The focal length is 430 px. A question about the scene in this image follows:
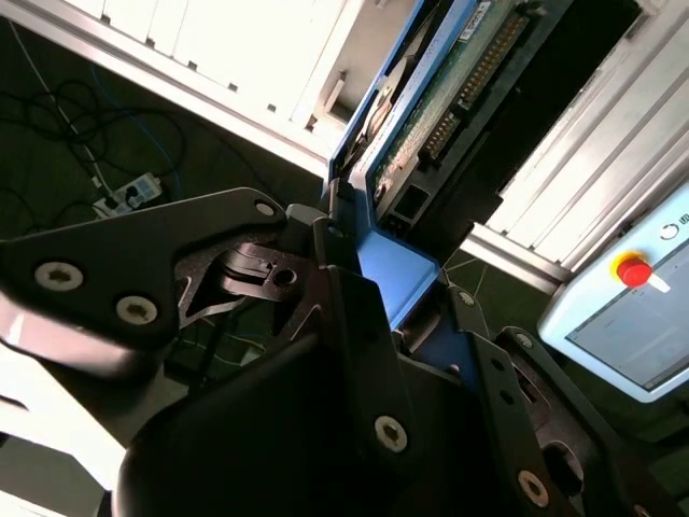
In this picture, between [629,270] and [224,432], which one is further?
[629,270]

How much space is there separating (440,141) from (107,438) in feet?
0.346

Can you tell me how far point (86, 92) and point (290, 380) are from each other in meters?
1.425

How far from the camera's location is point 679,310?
475 millimetres

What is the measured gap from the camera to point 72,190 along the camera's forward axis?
4.397 ft

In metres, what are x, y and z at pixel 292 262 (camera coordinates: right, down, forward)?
(-0.013, 0.002, 0.111)

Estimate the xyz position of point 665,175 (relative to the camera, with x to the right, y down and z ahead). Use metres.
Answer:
(0.332, -0.084, 0.433)

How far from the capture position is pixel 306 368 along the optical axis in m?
0.078

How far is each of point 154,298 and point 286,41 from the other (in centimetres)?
36.4

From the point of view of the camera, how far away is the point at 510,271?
0.496 metres

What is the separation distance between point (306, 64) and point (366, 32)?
0.060 metres

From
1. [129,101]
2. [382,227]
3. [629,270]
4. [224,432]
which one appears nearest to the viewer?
[224,432]

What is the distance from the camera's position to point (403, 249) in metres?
0.124

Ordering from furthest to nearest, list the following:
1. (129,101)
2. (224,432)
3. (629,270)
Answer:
(129,101), (629,270), (224,432)

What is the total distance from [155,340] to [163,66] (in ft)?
1.304

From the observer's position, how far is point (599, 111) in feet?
1.320

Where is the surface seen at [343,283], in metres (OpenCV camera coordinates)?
(0.000, 0.006, 0.093)

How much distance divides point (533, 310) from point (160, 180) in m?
1.379

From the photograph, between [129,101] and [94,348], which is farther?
[129,101]

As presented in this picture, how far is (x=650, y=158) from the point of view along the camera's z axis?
16.71 inches

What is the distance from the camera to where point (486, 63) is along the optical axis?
113mm

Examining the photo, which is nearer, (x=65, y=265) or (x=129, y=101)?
(x=65, y=265)

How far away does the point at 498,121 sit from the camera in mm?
112
